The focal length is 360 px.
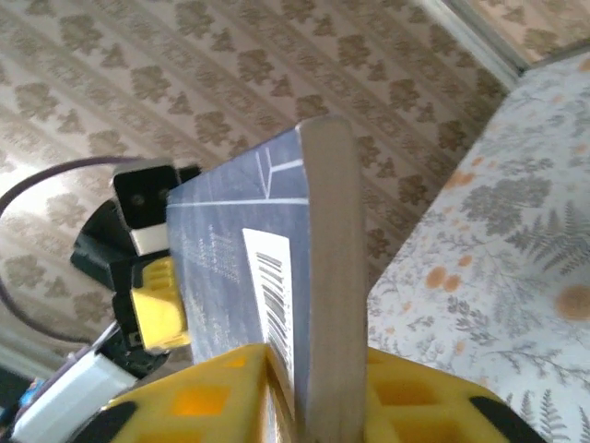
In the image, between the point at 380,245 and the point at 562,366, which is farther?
the point at 380,245

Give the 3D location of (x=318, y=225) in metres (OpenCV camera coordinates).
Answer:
(0.003, 0.001, 0.060)

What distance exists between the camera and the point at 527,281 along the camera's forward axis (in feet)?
1.376

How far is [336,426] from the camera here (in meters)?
0.061

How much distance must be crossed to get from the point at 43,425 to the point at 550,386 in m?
0.528

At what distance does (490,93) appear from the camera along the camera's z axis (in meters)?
0.763

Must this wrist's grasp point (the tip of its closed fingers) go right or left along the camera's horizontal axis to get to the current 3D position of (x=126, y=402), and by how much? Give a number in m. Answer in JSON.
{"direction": "left", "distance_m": 0.031}

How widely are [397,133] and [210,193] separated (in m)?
0.684

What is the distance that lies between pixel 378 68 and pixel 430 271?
41.3 cm

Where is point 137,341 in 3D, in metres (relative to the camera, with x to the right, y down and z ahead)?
(-0.114, 0.086, 0.254)

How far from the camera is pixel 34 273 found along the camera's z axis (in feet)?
2.218

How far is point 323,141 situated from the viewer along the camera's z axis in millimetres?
61

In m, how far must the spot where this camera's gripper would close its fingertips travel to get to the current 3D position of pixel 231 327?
0.035

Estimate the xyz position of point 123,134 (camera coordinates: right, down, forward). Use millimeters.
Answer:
(-323, -161, 662)

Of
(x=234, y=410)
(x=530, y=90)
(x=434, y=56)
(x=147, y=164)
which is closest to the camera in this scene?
(x=234, y=410)

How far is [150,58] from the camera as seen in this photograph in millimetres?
648

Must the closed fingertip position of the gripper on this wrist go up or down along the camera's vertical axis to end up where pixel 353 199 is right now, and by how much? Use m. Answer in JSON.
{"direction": "up", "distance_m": 0.039}

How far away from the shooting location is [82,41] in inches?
24.61

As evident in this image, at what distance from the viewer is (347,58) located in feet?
2.313

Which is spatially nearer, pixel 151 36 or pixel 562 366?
pixel 562 366

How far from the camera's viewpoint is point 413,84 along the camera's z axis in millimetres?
734

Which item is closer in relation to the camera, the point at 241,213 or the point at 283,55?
the point at 241,213

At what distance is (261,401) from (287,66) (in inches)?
27.61

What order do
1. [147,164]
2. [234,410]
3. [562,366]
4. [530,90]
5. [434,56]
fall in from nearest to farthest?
1. [234,410]
2. [147,164]
3. [562,366]
4. [530,90]
5. [434,56]

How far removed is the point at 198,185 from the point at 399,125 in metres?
0.673

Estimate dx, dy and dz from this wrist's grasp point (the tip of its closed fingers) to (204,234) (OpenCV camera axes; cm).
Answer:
(-3.9, -3.0, 5.1)

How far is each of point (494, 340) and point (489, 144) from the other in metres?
0.383
